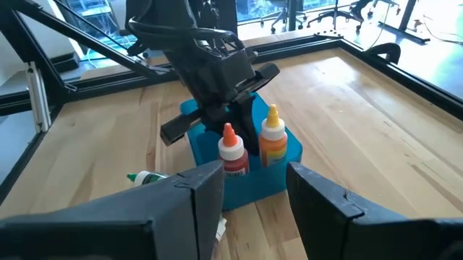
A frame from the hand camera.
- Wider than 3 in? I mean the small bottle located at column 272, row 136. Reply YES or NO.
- NO
